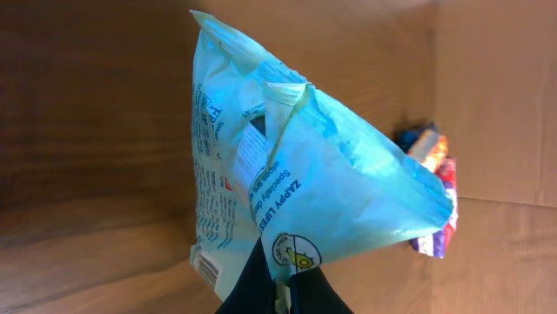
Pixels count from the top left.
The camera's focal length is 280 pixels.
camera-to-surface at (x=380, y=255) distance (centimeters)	39.4
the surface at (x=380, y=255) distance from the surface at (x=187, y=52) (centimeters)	36.5
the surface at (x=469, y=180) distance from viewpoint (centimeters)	59.0
